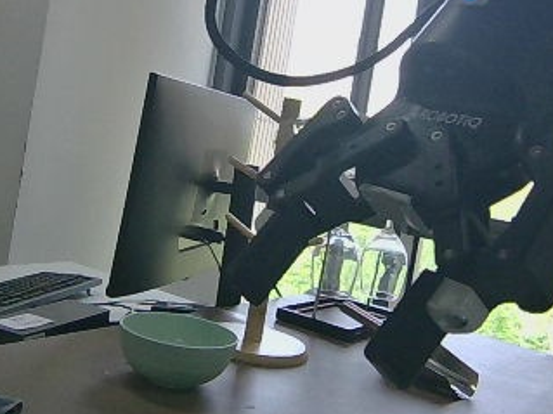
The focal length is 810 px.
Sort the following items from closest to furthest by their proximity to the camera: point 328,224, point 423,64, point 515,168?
point 515,168 → point 423,64 → point 328,224

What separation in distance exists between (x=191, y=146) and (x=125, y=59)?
1.638 meters

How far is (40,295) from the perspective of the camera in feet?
4.770

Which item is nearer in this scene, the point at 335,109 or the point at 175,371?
the point at 335,109

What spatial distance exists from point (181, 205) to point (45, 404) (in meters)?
0.526

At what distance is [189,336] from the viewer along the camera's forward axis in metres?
0.952

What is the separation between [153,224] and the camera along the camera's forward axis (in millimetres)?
1169

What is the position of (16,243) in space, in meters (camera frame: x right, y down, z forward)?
(-0.808, 0.113, 2.485)

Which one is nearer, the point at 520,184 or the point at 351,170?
the point at 520,184

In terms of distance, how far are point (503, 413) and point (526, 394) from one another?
0.364 feet

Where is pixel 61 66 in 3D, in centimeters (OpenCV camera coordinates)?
(-68.3, -44.6, 251.6)

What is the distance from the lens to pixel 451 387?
1034 millimetres

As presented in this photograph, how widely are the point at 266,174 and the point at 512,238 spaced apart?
0.388ft

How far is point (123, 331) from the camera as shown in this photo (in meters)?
0.867

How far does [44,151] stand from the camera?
8.258 ft

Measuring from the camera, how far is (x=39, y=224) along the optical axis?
8.395 ft

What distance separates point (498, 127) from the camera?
0.308 meters

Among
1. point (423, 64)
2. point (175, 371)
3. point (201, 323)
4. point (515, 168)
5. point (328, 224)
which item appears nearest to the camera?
point (515, 168)

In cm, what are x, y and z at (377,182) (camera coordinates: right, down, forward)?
(4.0, -1.0, 32.6)

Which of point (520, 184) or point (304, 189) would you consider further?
point (304, 189)

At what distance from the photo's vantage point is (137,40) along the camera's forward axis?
281.4cm

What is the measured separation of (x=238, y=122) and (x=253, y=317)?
457mm

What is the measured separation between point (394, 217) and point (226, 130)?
1066 mm
